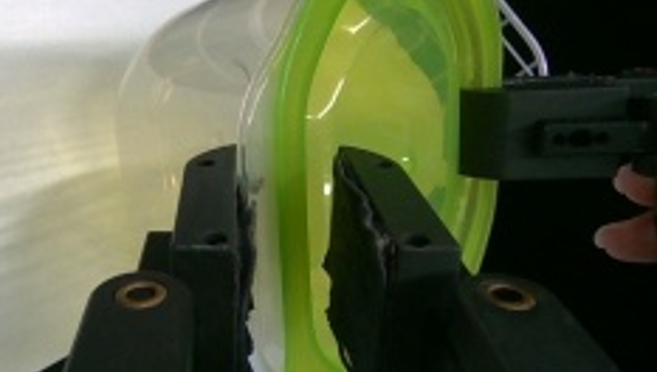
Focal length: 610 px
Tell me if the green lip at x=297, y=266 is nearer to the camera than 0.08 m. no
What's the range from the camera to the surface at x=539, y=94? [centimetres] 16.1 cm
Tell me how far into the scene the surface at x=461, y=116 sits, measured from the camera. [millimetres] 168 mm
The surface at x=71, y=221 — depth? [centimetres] 17.8 cm
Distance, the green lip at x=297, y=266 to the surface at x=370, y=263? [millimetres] 26 mm
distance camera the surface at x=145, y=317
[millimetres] 62 mm
